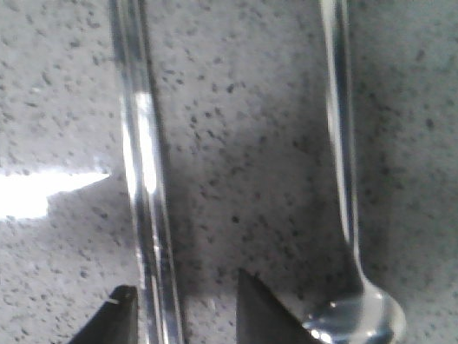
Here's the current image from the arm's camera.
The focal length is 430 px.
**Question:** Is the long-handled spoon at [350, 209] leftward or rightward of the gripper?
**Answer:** right

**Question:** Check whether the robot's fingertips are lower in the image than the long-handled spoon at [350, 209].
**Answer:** yes

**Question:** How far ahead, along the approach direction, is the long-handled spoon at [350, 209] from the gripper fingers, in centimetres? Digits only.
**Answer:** 3

